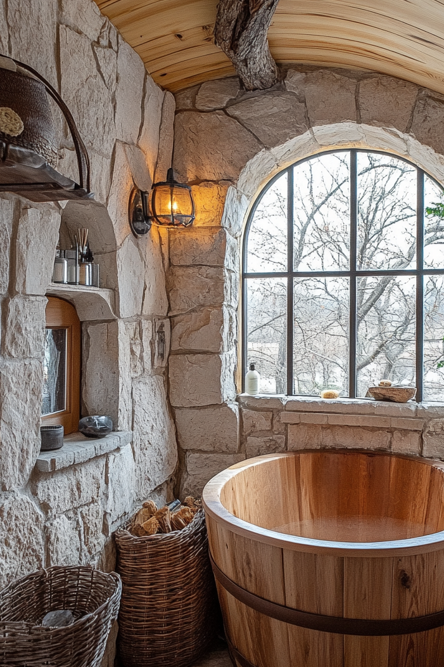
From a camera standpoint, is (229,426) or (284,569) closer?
(284,569)

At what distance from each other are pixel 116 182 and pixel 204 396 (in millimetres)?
1149

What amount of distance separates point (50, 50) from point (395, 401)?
2.13 m

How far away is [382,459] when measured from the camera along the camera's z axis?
2734 mm

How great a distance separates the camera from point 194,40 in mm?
2440

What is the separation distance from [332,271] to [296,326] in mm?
365

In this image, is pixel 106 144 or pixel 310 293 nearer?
pixel 106 144

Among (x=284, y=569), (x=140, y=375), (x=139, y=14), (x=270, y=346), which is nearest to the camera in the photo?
(x=284, y=569)

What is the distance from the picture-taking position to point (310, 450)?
2.85 m

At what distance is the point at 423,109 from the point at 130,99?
1367 mm

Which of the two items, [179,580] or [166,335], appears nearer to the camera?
[179,580]

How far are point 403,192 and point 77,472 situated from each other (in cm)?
218

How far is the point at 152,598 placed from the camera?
222cm

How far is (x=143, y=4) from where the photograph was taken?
2.14 m

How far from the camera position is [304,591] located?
70.5 inches

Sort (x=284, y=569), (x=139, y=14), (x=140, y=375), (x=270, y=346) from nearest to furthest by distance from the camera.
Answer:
(x=284, y=569) → (x=139, y=14) → (x=140, y=375) → (x=270, y=346)

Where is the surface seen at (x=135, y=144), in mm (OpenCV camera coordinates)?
(-393, -858, 2553)

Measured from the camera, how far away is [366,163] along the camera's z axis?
302 centimetres

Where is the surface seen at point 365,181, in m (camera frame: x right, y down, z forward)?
(0.79, -0.83, 3.01)

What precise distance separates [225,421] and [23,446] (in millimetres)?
1309

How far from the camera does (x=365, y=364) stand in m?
2.98

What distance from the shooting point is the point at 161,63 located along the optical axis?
8.58 ft

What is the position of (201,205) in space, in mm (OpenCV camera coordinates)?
(-104, -666, 2896)
